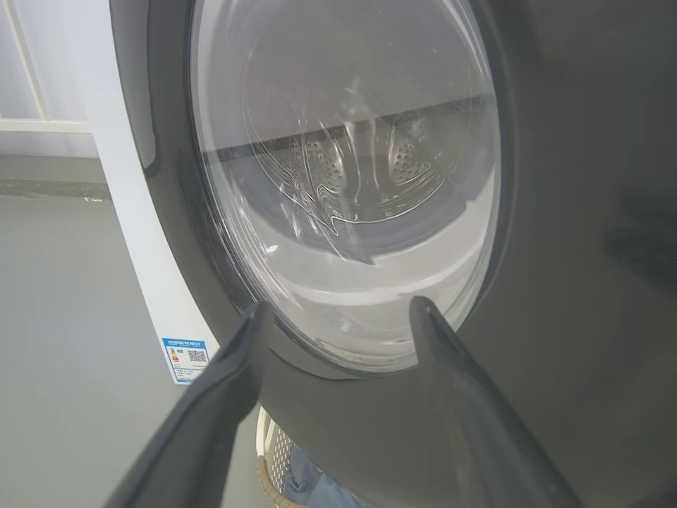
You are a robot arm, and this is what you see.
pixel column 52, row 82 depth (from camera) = 42.5 in
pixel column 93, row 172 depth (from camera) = 48.0 in
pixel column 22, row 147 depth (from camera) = 49.9 in
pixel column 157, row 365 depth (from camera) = 25.3 in
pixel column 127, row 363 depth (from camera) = 25.6 in
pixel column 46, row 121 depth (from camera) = 44.9 in
